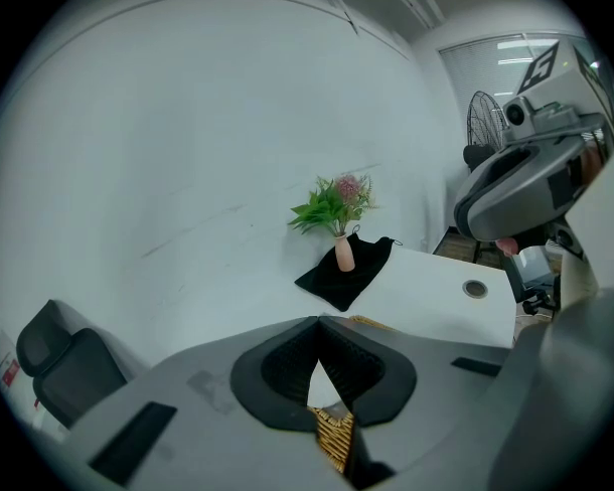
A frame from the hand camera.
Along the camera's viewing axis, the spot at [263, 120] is 0.382 metres out.
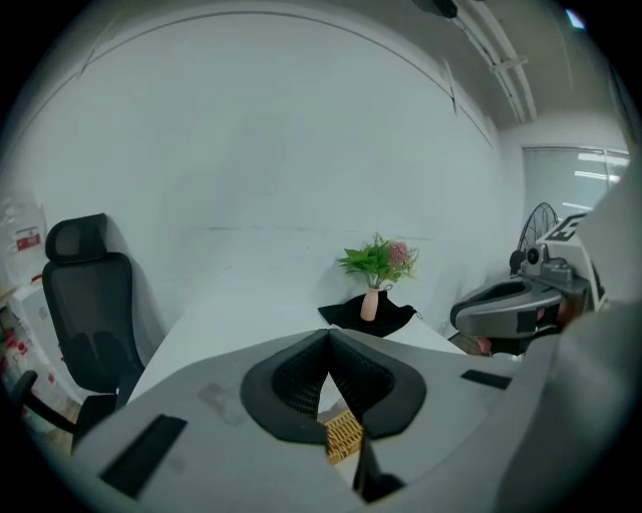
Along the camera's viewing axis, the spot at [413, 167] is 0.586 metres out.
